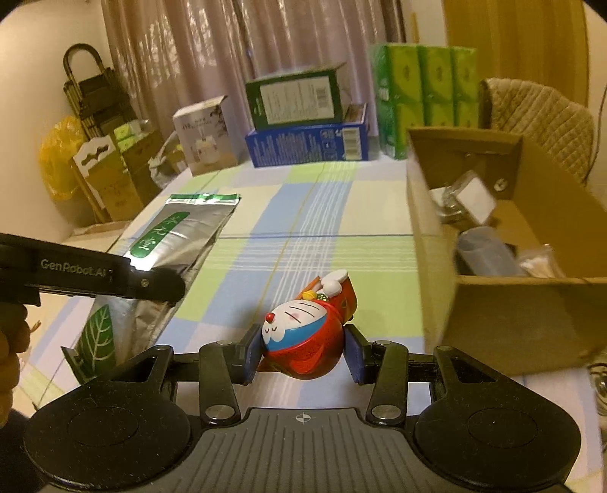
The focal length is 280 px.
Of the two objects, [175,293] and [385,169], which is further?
[385,169]

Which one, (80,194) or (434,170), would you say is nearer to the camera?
(434,170)

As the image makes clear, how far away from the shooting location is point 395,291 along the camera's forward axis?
32.2 centimetres

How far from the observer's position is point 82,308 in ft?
1.298

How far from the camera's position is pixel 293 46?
1.221 meters

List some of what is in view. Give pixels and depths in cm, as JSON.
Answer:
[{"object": "open cardboard box", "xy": [512, 315], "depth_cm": 15.2}]

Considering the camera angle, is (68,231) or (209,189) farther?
(68,231)

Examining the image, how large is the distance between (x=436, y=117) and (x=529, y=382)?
1.835ft

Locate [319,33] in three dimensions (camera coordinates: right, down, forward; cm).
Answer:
(9.4, -123.3, 116.0)

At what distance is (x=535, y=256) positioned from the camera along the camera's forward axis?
27.9 cm

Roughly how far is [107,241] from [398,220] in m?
1.296

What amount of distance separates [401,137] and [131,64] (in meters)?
1.979

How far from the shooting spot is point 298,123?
57.8 centimetres

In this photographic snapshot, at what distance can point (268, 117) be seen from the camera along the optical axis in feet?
1.906

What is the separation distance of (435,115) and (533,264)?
0.416 m

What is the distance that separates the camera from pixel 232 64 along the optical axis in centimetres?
132.7

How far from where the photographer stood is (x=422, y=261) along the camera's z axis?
0.286m

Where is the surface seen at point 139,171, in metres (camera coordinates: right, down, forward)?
(-0.783, -0.440, 1.160)
